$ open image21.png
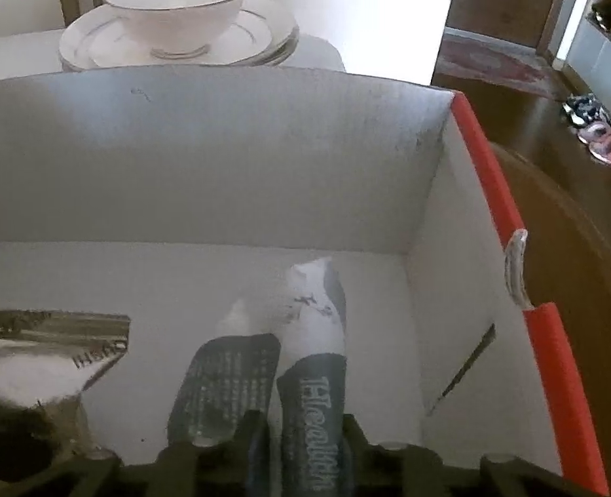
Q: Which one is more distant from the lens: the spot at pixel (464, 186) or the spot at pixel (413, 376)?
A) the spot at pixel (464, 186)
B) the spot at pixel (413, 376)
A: B)
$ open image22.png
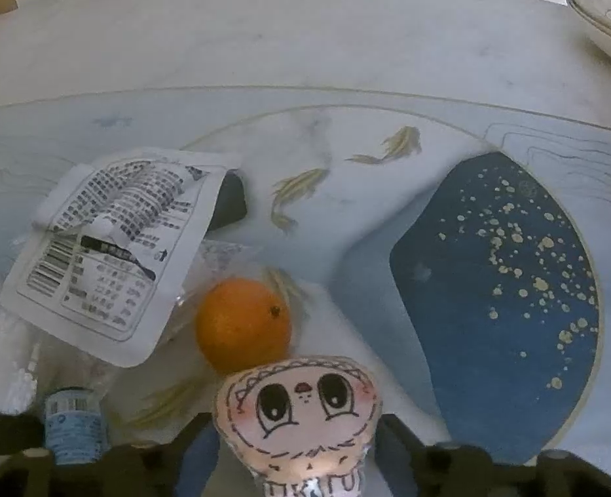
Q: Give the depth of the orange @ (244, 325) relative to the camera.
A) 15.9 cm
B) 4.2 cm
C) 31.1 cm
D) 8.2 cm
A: A)
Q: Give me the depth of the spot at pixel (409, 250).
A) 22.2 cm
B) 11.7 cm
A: A)
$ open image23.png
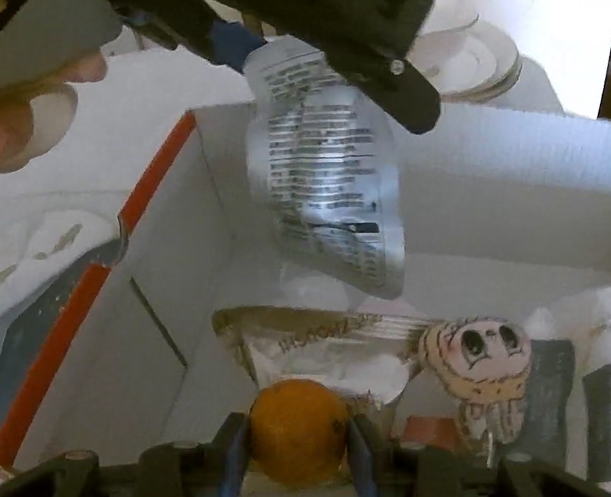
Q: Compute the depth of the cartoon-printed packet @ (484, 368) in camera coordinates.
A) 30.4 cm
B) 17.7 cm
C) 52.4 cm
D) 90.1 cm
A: B)
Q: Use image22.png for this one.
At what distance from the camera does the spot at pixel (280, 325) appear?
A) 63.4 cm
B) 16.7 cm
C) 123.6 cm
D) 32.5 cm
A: B)
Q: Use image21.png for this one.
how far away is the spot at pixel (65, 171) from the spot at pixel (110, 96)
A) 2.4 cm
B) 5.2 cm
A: B)
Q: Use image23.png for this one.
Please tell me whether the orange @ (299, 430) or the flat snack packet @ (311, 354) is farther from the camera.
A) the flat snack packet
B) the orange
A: A)
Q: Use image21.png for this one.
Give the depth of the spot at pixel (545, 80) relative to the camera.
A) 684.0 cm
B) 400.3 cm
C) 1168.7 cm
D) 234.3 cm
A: D)
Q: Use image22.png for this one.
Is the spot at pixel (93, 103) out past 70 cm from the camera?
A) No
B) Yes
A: A)
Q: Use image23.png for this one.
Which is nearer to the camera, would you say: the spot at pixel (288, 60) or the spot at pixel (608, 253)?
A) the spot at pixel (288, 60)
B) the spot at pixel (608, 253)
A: A)
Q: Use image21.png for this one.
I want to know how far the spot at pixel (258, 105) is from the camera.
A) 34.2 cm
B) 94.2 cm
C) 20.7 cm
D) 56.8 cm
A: C)
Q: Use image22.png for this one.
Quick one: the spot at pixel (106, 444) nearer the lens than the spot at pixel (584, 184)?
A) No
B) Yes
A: B)
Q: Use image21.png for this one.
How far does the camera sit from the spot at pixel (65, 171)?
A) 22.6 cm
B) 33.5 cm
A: A)
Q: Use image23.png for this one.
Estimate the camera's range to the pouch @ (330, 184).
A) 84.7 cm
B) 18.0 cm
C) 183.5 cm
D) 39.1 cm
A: B)
